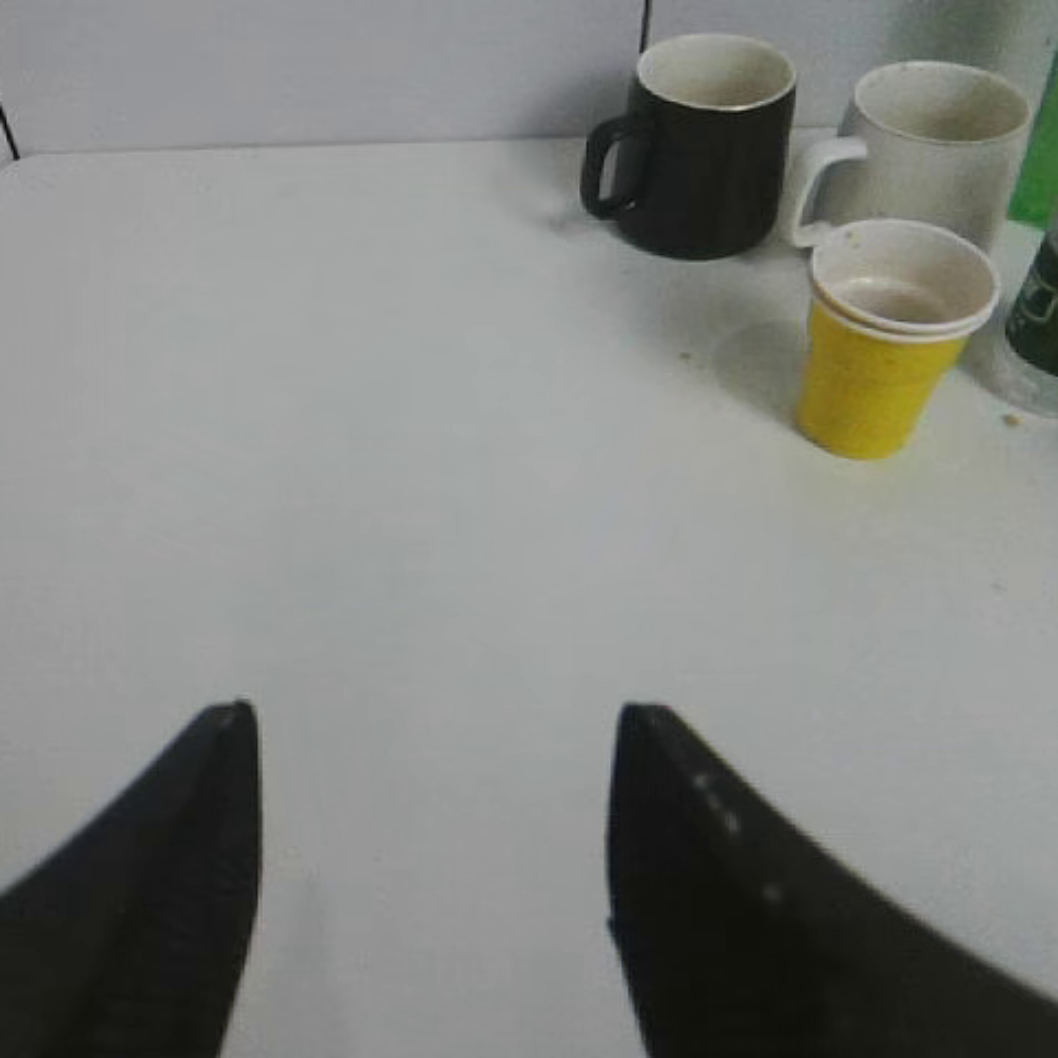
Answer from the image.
I'm curious how wide the cup is. Measure in inches. Leave out the unit.
2.6

How far is the cup from where the picture was taken? Measure in inches. Leave out the unit.
16.8

